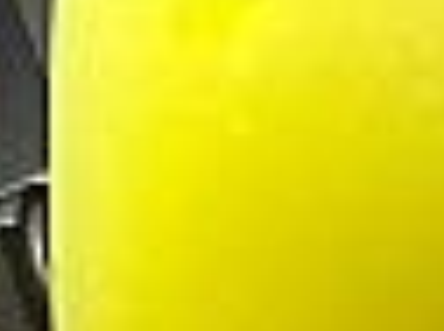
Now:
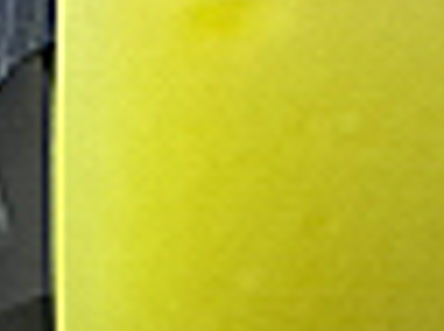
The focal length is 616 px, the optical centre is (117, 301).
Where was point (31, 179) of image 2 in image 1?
out of view
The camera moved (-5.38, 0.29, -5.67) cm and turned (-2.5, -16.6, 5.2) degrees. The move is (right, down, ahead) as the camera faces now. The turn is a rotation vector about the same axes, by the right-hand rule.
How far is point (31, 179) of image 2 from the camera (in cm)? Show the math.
Match in image 1: out of view, so can't triangulate
Depth ≈ 62.8 cm
